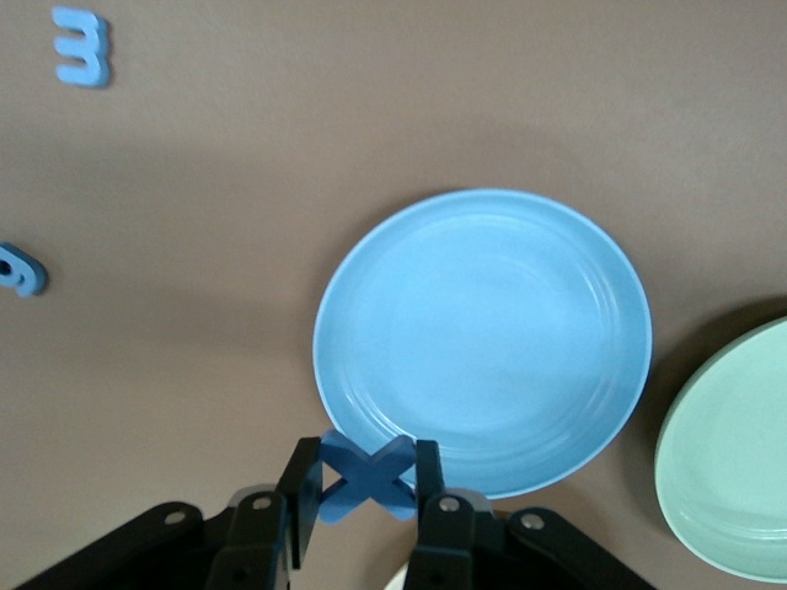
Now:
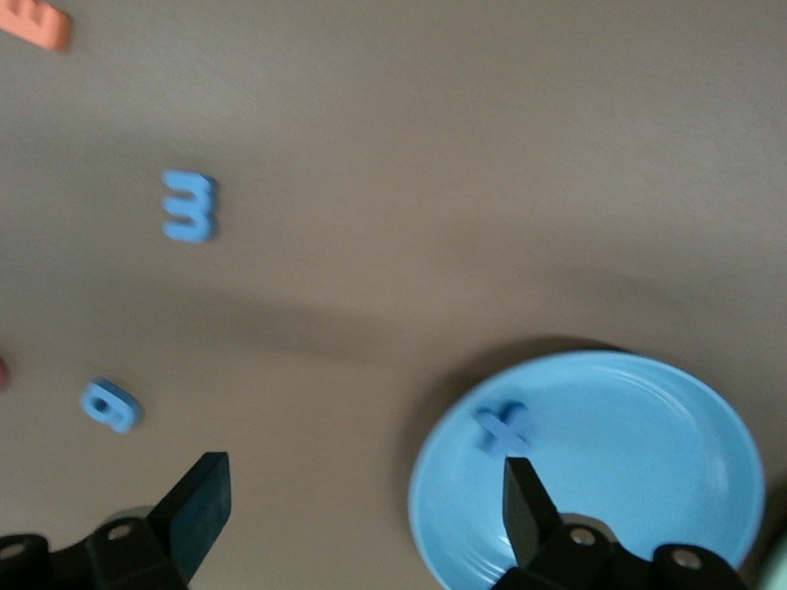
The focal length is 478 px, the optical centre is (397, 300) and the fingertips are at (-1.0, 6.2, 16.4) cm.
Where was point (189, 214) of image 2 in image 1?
[82, 56]
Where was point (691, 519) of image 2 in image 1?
[588, 363]
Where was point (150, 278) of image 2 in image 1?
[48, 129]
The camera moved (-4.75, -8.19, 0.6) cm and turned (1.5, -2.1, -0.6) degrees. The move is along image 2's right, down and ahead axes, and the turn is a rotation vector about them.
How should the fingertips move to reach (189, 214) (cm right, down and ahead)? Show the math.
Same point in image 1: (82, 56)
Lens distortion: small
Without the rotation = (82, 56) rotated by (-1.5, 2.1, 0.6) degrees = (113, 74)
Shift in y = 74 - 214 = -140 px
Pixels from centre = 74 - 300 = -226 px
Depth = (focal length × move down - pixels from centre × move ahead) / shift = (478 × (-8.19) - (-226) × 0.6) / (-140) = (-3914.82 - (-135.6)) / (-140) = -3779.22 / (-140) = 27.0 cm
Right of the camera = (x - centre x) × depth / focal length = (189 - 397) × 27.0 / 478 = -11.7 cm
Down from the camera = (y - centre y) × depth / focal length = (214 - 300) × 27.0 / 478 = -4.9 cm
From the fingertips = (right, down, depth) - fingertips = (-11.7, -4.9, 27.0) - (-1.0, 6.2, 16.4) = (-10.7, -11.1, 10.6) cm
Would closing now pinch that exact spot? no
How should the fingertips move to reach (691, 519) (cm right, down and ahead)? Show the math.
Same point in image 1: (588, 363)
Lens distortion: small
Without the rotation = (588, 363) rotated by (-1.5, 2.1, 0.6) degrees = (609, 379)
Shift in y = 379 - 519 = -140 px
Pixels from centre = 379 - 300 = 79 px
Depth = (focal length × move down - pixels from centre × move ahead) / shift = (478 × (-8.19) - 79 × 0.6) / (-140) = (-3914.82 - 47.4) / (-140) = -3962.22 / (-140) = 28.3 cm
Right of the camera ≈ 17.6 cm
Down from the camera ≈ 13.1 cm
From the fingertips = (right, down, depth) - fingertips = (17.6, 13.1, 28.3) - (-1.0, 6.2, 16.4) = (18.6, 6.9, 11.9) cm
Would closing now pinch that exact spot? no
